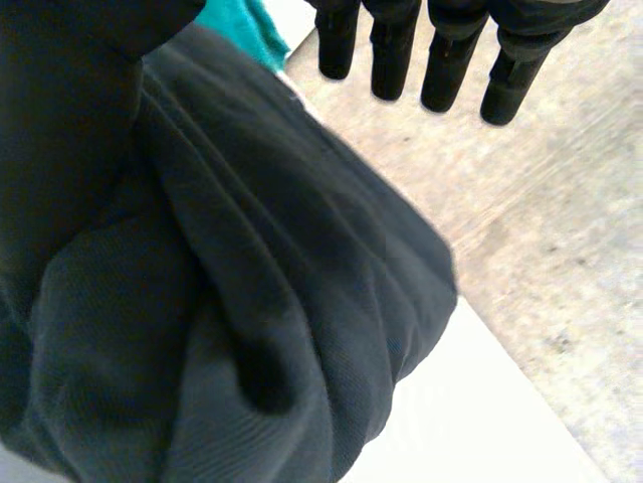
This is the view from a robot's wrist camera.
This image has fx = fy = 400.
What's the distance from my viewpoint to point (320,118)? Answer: 0.847 metres.
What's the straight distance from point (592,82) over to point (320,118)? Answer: 0.482 metres.
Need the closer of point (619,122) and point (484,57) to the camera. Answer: Point (619,122).
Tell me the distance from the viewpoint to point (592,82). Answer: 0.593 metres.
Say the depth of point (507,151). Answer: 0.642 metres.
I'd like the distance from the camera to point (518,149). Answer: 0.634 metres.
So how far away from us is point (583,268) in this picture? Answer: 0.566 metres.
